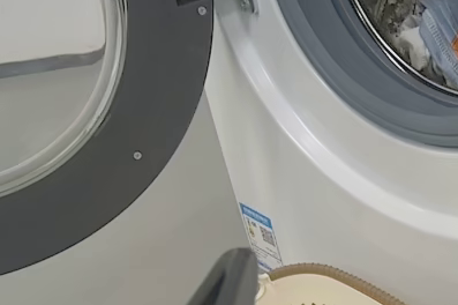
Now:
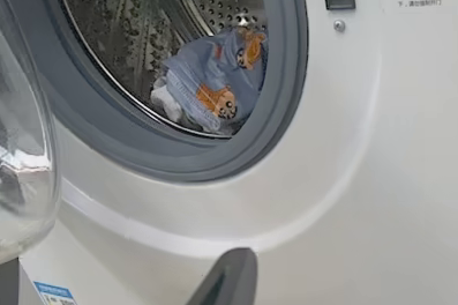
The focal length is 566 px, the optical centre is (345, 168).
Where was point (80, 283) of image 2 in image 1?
[282, 218]
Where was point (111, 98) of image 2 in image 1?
[356, 33]
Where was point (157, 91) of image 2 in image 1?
[406, 32]
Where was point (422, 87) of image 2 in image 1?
out of view
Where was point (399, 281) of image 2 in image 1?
out of view
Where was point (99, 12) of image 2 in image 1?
out of view
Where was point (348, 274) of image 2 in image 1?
out of view
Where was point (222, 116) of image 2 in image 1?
out of view
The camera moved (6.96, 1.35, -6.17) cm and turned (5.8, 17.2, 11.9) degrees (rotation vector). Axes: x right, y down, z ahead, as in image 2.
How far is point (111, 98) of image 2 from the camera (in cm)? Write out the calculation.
In image 1: (356, 33)
Lens distortion: small
Corrected for the turn = (356, 33) rotated by (-5.8, -17.2, -11.9) degrees = (161, 106)
Shift in x = 161 - 111 = 50 px
Pixels from centre = 161 - 345 = -184 px
Depth = (focal length · move right - pixels from centre · move ahead) / shift = (566 · 6.96 - (-184) · (-6.17)) / 50 = (3939.36 - 1135.28) / 50 = 2804.08 / 50 = 56.1 cm
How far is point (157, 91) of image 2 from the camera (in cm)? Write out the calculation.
In image 1: (406, 32)
Lens distortion: small
Corrected for the turn = (406, 32) rotated by (-5.8, -17.2, -11.9) degrees = (212, 97)
Shift in x = 212 - 157 = 55 px
Pixels from centre = 212 - 345 = -133 px
Depth = (focal length · move right - pixels from centre · move ahead) / shift = (566 · 6.96 - (-133) · (-6.17)) / 55 = (3939.36 - 820.61) / 55 = 3118.75 / 55 = 56.7 cm
